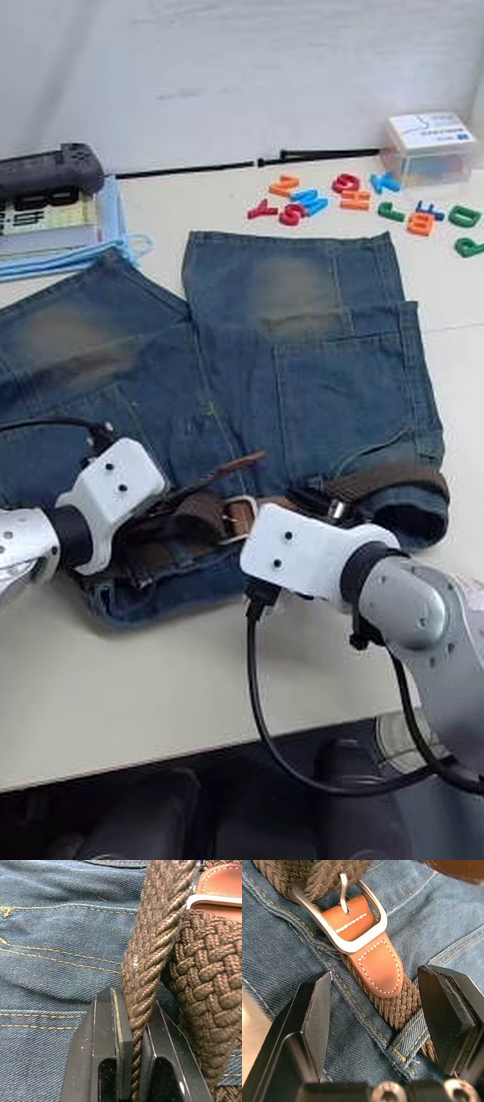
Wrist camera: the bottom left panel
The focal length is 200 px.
Q1. How much distance lies between the braided belt located at (158, 935) and pixel (230, 894), point to point? Use a full sentence.
A1. The distance from the braided belt located at (158, 935) to pixel (230, 894) is 6.8 centimeters.

Q2. Distance from camera to the braided belt located at (158, 935): does it exceed 3 centimeters?
A2. Yes.

Q3. What's the depth to pixel (44, 960)? Use a full sentence.
A3. The camera is separated from pixel (44, 960) by 11.1 centimeters.

Q4. Can you tell how far pixel (35, 997) is from the camera? Use a full sentence.
A4. In this image, the depth of pixel (35, 997) is roughly 10.4 centimeters.

